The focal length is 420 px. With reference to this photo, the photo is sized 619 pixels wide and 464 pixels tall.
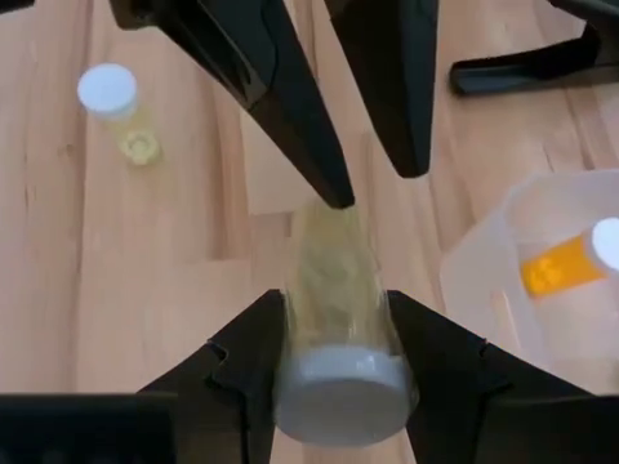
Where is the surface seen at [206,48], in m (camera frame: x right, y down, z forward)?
(-0.027, -0.048, 0.109)

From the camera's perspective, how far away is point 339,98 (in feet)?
0.900

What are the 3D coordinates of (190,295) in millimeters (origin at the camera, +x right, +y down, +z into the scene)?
(-64, 34, 224)

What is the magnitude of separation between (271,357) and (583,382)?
0.233 metres

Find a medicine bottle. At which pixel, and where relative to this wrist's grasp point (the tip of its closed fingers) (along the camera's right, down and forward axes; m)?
(341,322), offset (-0.002, -0.002, -0.028)

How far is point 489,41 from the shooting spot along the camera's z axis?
0.303 metres

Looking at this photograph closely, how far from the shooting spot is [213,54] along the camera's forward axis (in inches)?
4.26

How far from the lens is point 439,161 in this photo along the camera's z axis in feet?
0.881

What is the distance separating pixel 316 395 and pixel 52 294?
0.655 ft

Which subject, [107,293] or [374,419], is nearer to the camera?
[374,419]

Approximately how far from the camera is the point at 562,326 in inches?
9.61

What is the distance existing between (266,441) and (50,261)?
7.62 inches

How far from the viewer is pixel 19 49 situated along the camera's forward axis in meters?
0.258

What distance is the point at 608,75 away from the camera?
29.3 centimetres

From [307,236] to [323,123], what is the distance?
30mm

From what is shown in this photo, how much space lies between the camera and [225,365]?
6.5cm

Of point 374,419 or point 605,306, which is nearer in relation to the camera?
point 374,419

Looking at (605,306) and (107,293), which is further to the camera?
(605,306)
